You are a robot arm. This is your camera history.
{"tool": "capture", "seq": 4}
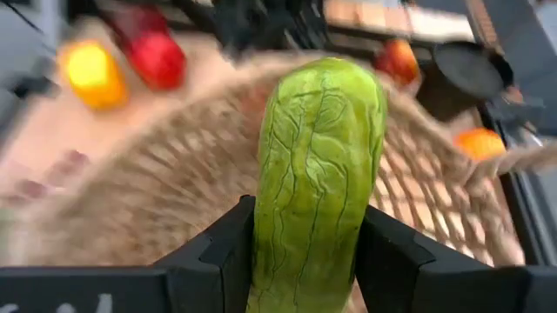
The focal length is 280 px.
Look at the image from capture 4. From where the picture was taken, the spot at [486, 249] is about 175 mm away.
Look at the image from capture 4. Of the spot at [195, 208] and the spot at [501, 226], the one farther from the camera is the spot at [195, 208].
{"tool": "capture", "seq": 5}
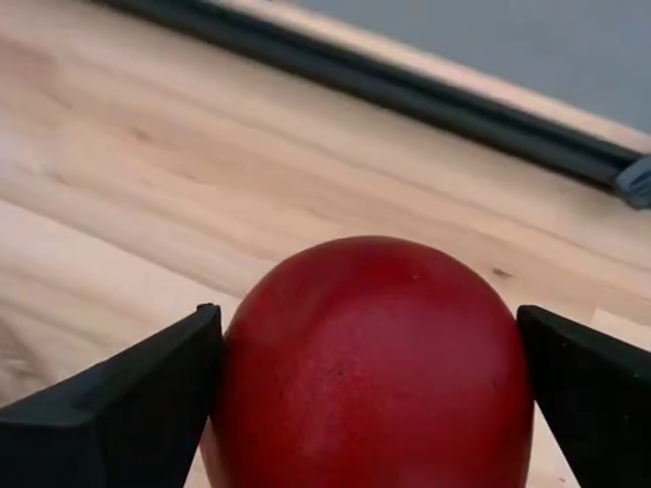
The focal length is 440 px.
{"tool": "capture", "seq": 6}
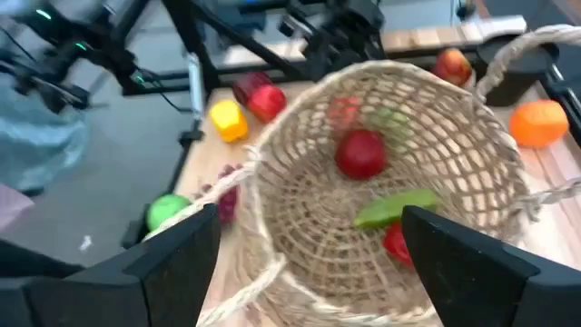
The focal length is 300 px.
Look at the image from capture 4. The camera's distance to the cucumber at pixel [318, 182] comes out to 77 mm.
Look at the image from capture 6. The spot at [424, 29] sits 745 mm from the camera.
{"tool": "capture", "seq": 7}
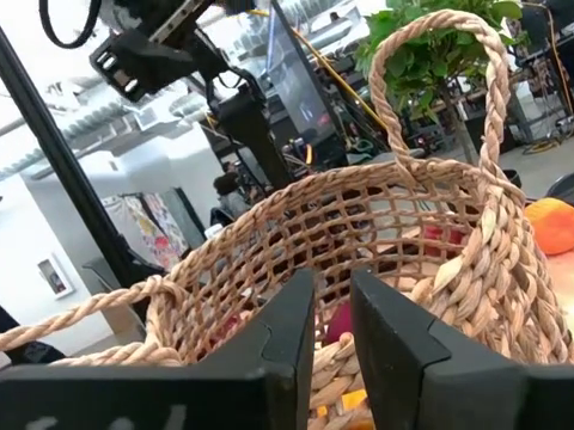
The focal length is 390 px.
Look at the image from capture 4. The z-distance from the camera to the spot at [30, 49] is 440 mm.
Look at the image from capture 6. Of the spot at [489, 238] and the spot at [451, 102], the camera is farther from the spot at [451, 102].
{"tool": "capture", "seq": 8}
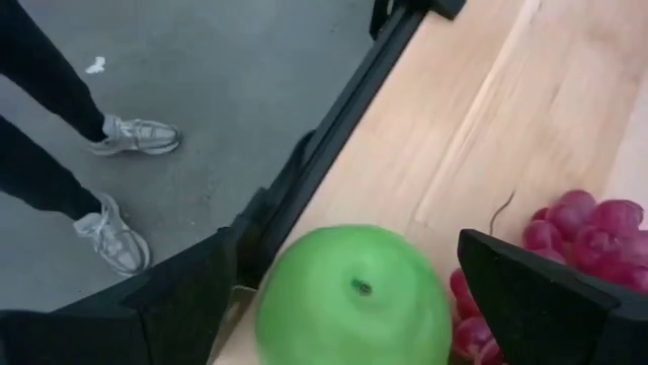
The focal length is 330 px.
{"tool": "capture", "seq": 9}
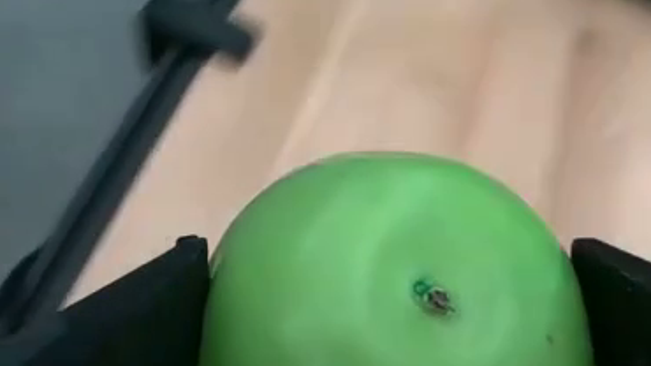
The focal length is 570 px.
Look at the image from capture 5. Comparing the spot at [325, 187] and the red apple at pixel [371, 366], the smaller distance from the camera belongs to the red apple at pixel [371, 366].
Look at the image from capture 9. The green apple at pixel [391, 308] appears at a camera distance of 82 mm.
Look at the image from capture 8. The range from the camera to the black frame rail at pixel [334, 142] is 187 mm.
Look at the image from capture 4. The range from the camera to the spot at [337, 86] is 75 mm.
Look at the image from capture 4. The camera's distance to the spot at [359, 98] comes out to 75 mm.
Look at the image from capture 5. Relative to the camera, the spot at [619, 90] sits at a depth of 261 mm.
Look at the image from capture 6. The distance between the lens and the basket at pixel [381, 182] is 506 mm.
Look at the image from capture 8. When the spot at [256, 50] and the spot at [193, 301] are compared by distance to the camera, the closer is the spot at [193, 301].
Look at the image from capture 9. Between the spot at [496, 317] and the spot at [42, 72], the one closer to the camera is the spot at [496, 317].
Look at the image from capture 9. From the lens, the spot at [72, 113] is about 1022 mm away.
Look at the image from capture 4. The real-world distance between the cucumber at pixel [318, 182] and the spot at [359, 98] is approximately 25 mm.
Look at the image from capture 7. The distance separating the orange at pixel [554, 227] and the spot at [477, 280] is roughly 415 mm.
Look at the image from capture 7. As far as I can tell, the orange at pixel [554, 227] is 497 mm from the camera.
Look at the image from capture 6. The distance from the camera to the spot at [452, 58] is 560 mm.
